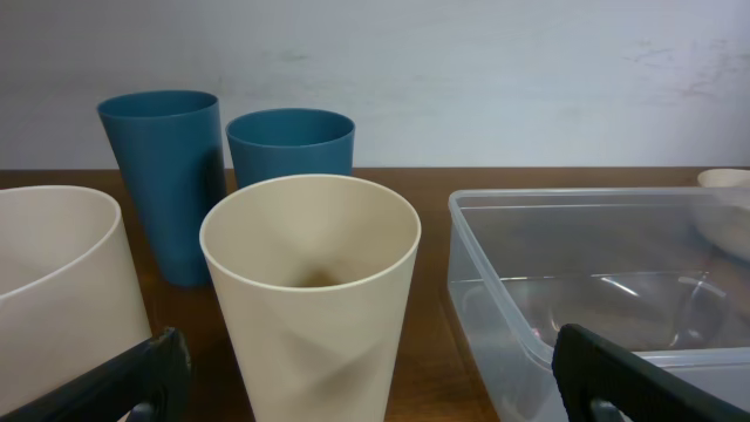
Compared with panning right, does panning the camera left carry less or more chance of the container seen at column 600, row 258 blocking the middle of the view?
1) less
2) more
1
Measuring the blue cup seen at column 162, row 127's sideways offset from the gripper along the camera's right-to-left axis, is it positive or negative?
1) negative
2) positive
2
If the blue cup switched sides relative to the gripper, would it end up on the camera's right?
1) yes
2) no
1
